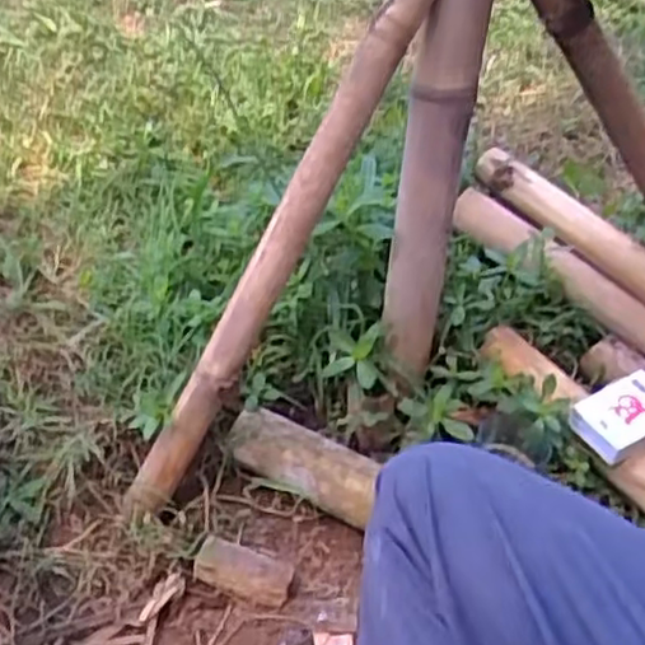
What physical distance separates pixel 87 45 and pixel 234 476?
0.847m

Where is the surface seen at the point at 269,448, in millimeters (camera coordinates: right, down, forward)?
(-53, 123, 845)

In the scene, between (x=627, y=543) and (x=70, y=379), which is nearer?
(x=627, y=543)

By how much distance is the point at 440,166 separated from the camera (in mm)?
800

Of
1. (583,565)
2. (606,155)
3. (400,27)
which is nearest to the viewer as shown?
(583,565)

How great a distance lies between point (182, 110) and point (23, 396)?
1.704ft

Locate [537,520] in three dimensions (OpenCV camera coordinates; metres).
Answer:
(0.130, 0.120, 0.532)

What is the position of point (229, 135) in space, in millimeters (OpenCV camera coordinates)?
(-129, -258, 1191)

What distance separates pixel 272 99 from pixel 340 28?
1.066 ft

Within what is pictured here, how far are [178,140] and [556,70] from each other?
657mm

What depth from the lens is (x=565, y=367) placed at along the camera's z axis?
0.991 meters

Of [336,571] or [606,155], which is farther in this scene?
[606,155]

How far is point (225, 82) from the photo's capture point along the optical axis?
50.90 inches

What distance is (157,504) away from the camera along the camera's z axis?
32.03 inches

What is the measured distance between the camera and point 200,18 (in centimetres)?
149.1

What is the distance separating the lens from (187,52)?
1393 millimetres

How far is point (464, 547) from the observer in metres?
0.527

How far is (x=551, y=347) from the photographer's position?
0.993 meters

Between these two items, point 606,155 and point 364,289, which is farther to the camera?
point 606,155

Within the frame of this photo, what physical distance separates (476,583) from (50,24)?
125.4 cm

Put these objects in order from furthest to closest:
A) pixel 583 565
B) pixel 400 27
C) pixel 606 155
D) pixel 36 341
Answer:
pixel 606 155 → pixel 36 341 → pixel 400 27 → pixel 583 565

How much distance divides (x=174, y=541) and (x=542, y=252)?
0.489 metres

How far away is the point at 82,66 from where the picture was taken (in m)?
1.336
